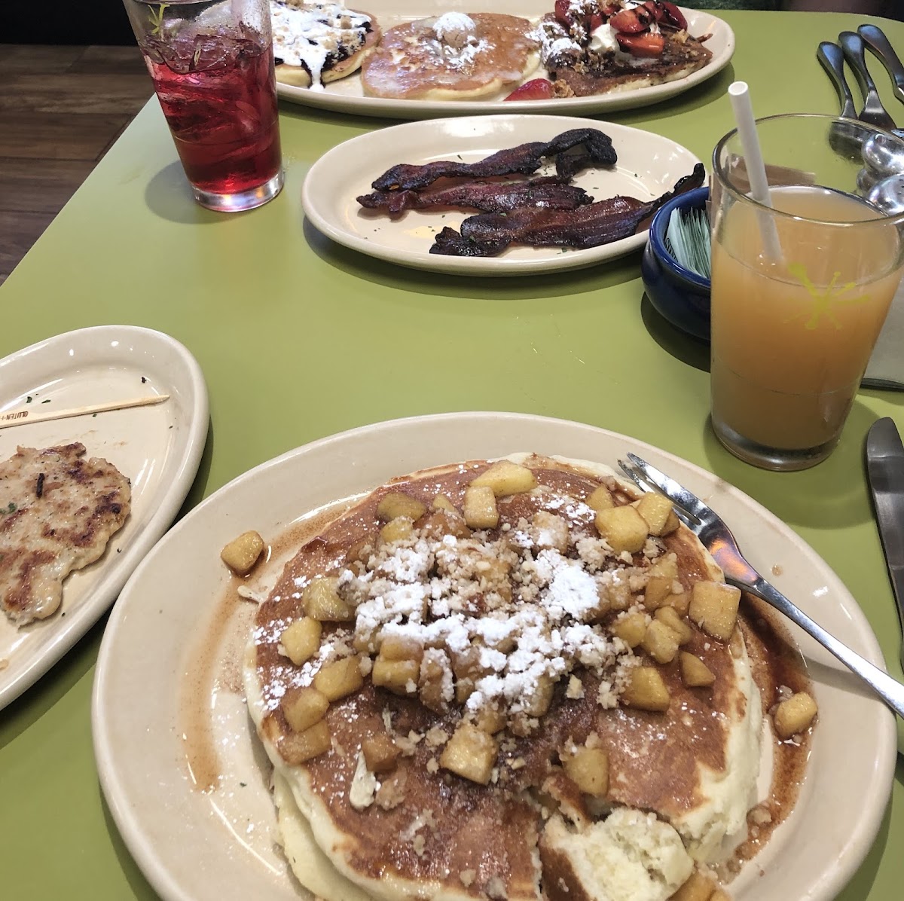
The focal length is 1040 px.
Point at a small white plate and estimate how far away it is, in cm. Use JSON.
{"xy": [471, 145], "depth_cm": 71.0}
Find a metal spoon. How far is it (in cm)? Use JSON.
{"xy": [848, 110], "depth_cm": 70.1}
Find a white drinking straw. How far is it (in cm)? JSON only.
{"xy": [754, 164], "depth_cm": 45.0}
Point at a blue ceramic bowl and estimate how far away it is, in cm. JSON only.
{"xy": [673, 276], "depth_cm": 53.6}
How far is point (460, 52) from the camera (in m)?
0.790
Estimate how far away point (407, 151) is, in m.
0.699
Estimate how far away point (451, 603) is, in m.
0.427
